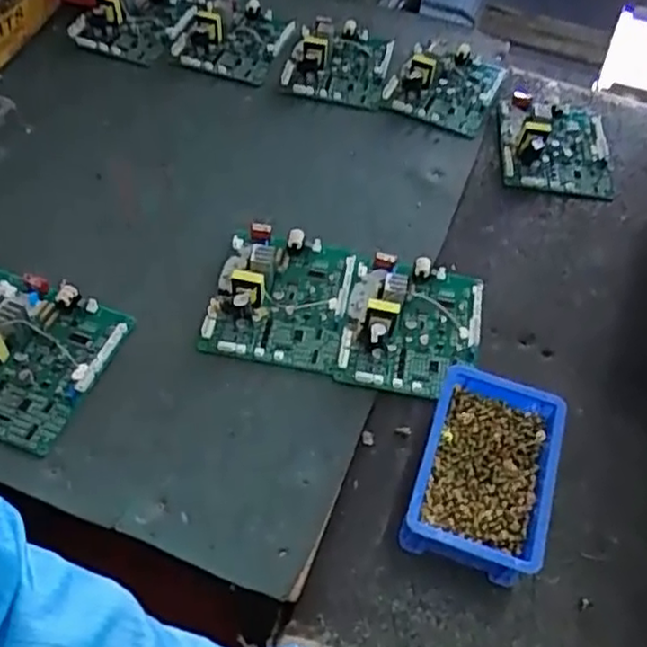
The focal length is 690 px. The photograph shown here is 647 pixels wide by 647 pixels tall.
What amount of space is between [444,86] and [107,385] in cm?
54.2

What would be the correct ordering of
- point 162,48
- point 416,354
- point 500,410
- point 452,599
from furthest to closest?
point 162,48, point 416,354, point 500,410, point 452,599

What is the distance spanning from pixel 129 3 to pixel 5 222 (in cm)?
37.6

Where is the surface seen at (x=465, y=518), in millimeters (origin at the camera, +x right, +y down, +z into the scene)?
(107, 146, 515)

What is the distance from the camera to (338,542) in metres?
0.529

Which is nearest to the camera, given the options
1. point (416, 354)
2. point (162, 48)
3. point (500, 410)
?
point (500, 410)

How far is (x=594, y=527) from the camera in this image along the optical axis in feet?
1.828

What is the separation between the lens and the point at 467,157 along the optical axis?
792 millimetres

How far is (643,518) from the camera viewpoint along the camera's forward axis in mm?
565

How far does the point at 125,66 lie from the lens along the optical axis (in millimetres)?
842

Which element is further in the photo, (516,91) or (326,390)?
(516,91)

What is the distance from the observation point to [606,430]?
61.7 cm

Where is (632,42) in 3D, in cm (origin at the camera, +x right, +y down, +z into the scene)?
(57.2, -52.1, 127.7)

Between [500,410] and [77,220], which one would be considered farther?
[77,220]

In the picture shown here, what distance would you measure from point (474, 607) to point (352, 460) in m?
0.143

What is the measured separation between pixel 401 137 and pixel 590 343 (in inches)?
12.51

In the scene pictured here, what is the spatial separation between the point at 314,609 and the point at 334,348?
22.5cm

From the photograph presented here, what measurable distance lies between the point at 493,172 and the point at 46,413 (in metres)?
0.539

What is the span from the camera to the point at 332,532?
53.2 centimetres

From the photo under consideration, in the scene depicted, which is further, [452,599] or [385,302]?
[385,302]

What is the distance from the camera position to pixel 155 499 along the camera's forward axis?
1.750 ft

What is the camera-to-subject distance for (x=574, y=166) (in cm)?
80.6

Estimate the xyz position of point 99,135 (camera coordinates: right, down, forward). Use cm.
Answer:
(-24.6, -20.7, 75.6)
